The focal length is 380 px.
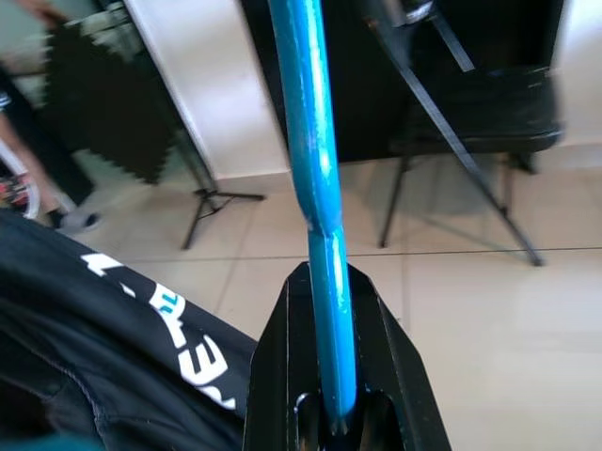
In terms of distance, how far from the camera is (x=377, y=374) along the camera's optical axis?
2.63 inches

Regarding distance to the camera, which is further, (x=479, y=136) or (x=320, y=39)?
(x=479, y=136)

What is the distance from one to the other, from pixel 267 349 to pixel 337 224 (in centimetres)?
2.9

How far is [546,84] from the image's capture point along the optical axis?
921mm

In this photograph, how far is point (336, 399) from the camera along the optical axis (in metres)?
0.065

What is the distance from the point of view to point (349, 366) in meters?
0.065

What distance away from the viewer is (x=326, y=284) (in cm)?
6.2

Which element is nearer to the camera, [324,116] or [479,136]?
[324,116]

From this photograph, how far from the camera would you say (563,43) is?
0.974 m

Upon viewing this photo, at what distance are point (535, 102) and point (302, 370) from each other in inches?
40.55

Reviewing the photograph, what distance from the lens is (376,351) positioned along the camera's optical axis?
0.070 meters

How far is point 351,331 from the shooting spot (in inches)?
2.59

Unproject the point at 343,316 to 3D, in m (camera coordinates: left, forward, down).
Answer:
(-0.007, 0.064, 0.016)

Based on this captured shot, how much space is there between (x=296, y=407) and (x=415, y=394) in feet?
0.066

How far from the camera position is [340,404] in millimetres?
65

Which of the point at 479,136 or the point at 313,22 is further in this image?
the point at 479,136

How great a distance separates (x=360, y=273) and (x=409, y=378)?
2.8cm

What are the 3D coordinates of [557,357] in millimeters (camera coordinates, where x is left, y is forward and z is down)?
(-560, 836, 297)

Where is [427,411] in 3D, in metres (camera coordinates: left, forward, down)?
(-0.021, 0.063, 0.031)

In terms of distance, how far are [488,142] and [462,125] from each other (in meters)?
0.074

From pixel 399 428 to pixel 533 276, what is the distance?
1077mm
